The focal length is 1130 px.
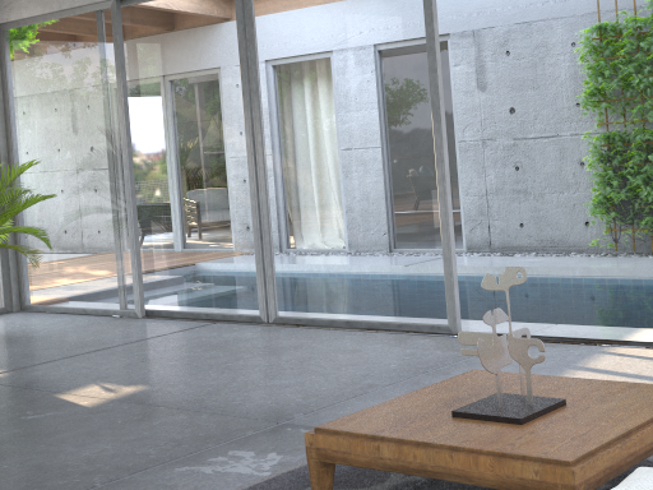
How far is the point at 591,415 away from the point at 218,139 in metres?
5.70

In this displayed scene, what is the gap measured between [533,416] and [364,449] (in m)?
0.60

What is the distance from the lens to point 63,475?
5163 mm

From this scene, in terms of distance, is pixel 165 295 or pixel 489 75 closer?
pixel 165 295

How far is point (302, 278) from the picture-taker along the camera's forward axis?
8.68m

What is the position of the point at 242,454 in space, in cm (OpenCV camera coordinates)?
(-37, 93, 520)

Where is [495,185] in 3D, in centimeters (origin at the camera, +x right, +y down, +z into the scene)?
(186, -65, 1232)

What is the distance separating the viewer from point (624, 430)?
3.69m

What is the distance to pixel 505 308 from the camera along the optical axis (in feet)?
29.7

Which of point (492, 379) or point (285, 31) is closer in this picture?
point (492, 379)

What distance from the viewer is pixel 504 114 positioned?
1212 centimetres

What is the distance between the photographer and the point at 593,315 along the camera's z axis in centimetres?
833

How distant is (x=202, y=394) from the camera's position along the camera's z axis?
6.56 meters

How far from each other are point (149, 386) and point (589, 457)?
3.94m

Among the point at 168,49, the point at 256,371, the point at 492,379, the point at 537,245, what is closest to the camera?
the point at 492,379

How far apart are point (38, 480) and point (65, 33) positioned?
19.6ft

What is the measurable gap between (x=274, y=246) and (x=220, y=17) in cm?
188

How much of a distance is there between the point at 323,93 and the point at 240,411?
3.03 m

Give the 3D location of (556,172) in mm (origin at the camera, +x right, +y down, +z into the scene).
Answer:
(2428, -755, 11776)

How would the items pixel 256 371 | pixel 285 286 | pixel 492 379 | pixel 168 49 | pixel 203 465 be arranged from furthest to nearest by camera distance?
pixel 168 49, pixel 285 286, pixel 256 371, pixel 203 465, pixel 492 379

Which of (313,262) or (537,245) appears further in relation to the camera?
(537,245)

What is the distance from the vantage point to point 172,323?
31.0ft

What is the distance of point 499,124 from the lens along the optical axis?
1219 cm
